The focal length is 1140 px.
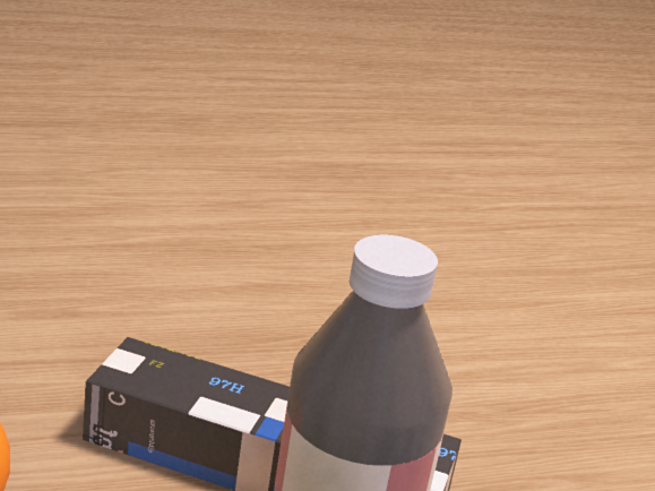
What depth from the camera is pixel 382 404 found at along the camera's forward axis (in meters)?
0.406

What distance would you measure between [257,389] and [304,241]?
23.5 centimetres

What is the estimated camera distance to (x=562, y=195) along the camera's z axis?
91.2 centimetres

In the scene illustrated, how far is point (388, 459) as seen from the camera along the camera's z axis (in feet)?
1.357

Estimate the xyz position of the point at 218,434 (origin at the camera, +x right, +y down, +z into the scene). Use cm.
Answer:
(-5.1, 8.9, 53.5)

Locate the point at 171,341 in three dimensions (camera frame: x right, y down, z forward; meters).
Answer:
(-0.089, 0.055, 0.652)

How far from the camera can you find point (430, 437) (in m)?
0.420

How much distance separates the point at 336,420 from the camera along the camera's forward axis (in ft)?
1.340

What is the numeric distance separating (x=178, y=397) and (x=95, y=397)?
0.041 metres

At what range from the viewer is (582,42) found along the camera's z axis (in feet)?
4.260

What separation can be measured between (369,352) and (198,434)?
0.162 m

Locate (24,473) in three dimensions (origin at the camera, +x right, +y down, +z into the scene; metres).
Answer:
(-0.143, 0.108, 0.537)

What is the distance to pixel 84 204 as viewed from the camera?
2.576ft

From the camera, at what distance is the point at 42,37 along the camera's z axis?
1068 millimetres

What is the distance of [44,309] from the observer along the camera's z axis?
66.3cm
